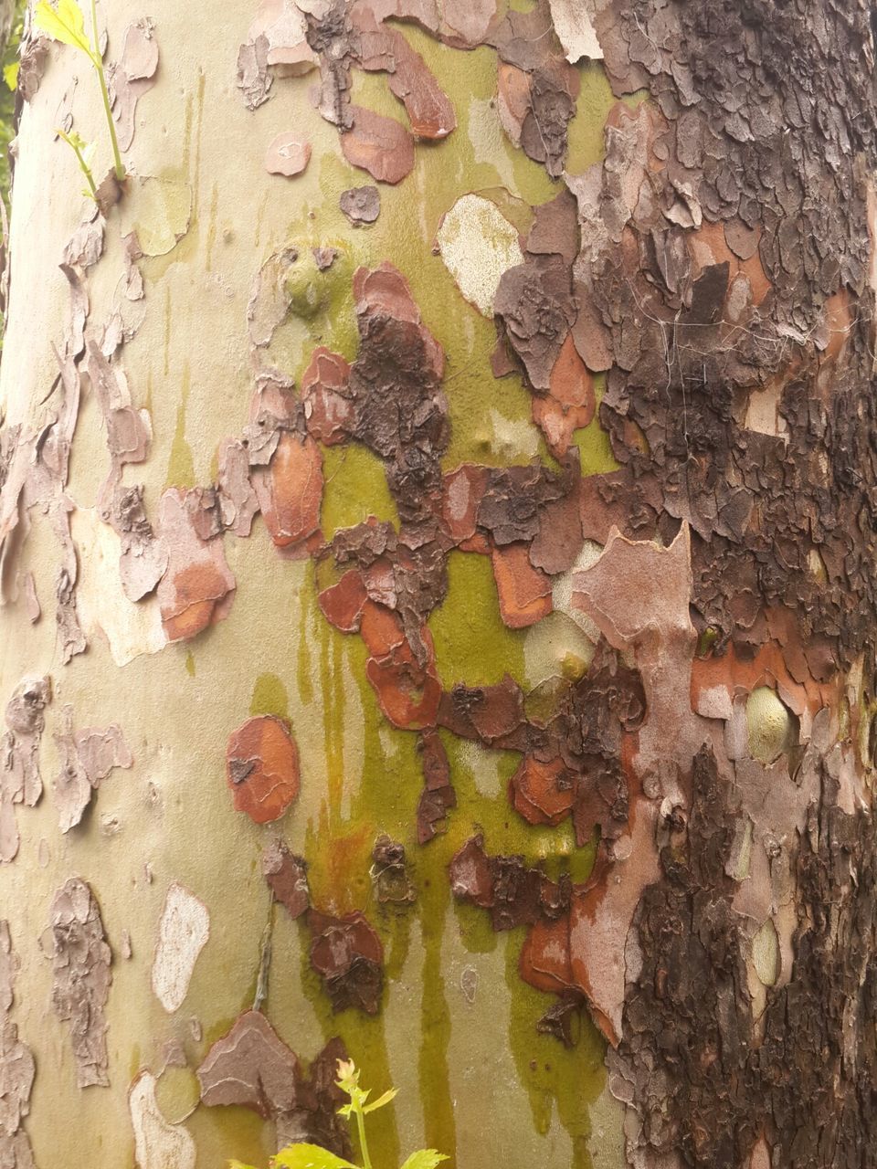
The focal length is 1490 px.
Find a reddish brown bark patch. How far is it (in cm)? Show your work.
Pixel: (291, 489)
Opposite edges: (285, 547), (296, 435)
Size in pixels = √((296 - 285)² + (547 - 435)²) = 113 px
Actual size ≈ 6.6 cm
Depth = focal length · actual size / size in pixels = 1490 · 6.6 / 113 = 87.0 cm
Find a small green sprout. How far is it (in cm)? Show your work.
Pixel: (82, 158)
Opposite edges: (70, 131), (96, 200)
Size in pixels = √((96 - 70)² + (200 - 131)²) = 74 px
Actual size ≈ 4.6 cm
Depth = focal length · actual size / size in pixels = 1490 · 4.6 / 74 = 92.6 cm
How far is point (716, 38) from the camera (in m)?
0.94
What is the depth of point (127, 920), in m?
0.87
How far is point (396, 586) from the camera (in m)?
0.87
